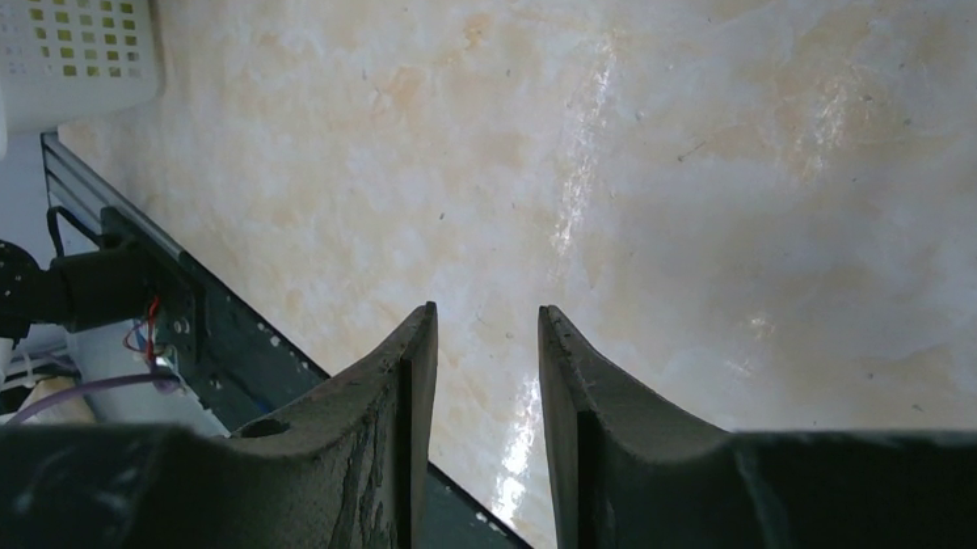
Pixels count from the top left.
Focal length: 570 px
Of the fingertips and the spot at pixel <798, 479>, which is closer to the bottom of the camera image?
the spot at pixel <798, 479>
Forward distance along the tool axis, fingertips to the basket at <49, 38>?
roughly 8.8 inches
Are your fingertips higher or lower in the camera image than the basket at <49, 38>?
lower
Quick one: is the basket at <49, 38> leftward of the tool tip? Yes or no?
yes
